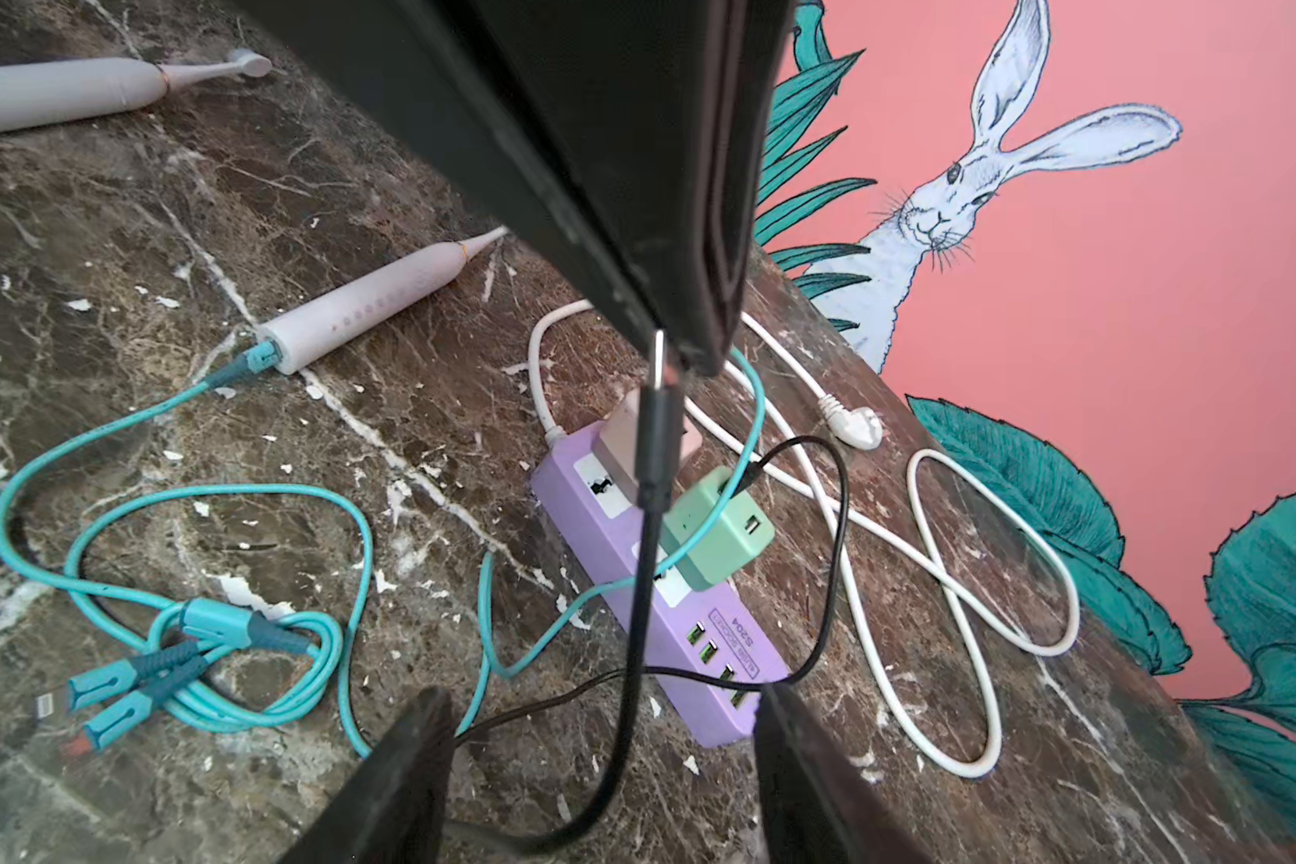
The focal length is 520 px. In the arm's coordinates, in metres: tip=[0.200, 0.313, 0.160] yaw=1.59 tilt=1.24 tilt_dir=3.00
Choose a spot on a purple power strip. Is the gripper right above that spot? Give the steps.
Purple power strip: at (703, 621)
Where the gripper would land: (431, 816)
Gap right in the image ≈ 0.108 m
Gap up in the image ≈ 0.076 m
Image right, in the arm's axes = (cos(yaw), sin(yaw)) = (cos(1.59), sin(1.59)) = (-0.019, 1.000)
Image up, in the arm's axes = (-sin(yaw), cos(yaw)) = (-1.000, -0.019)
Move = gap right × image right + gap up × image up = 0.108 × (-0.019, 1.000) + 0.076 × (-1.000, -0.019) = (-0.078, 0.107) m
Target = tip + move = (0.200, 0.313) + (-0.078, 0.107) = (0.122, 0.420) m
Length of the move = √((-0.078)² + 0.107²) = 0.132 m
Lined up (within 0.02 m)? 0.132 ≥ 0.02, so no
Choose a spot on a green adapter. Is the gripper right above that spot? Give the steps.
Green adapter: at (740, 537)
Where the gripper would land: (431, 816)
Gap right in the image ≈ 0.098 m
Gap up in the image ≈ 0.091 m
Image right, in the arm's axes = (cos(yaw), sin(yaw)) = (cos(1.59), sin(1.59)) = (-0.019, 1.000)
Image up, in the arm's axes = (-sin(yaw), cos(yaw)) = (-1.000, -0.019)
Move = gap right × image right + gap up × image up = 0.098 × (-0.019, 1.000) + 0.091 × (-1.000, -0.019) = (-0.093, 0.096) m
Target = tip + move = (0.200, 0.313) + (-0.093, 0.096) = (0.107, 0.409) m
Length of the move = √((-0.093)² + 0.096²) = 0.134 m
Lined up (within 0.02 m)? 0.134 ≥ 0.02, so no
